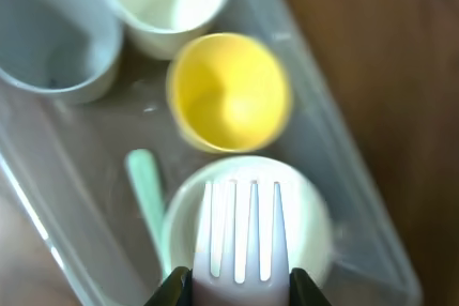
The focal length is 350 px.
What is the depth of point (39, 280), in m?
0.275
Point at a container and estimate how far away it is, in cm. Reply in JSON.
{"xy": [60, 143], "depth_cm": 28.1}
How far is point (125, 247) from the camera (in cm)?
29.0
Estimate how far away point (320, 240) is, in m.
0.254
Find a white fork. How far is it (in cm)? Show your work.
Position in the image: (241, 276)
Edge pixels: (194, 266), (287, 266)
Size in the image = 287 − 194 = 93 px
Real size ≈ 2.4 cm
Distance = focal length × real size ÷ size in the image = 350 × 2.4 ÷ 93 = 9.0 cm
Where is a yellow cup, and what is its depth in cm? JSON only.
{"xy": [229, 85], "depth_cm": 25.8}
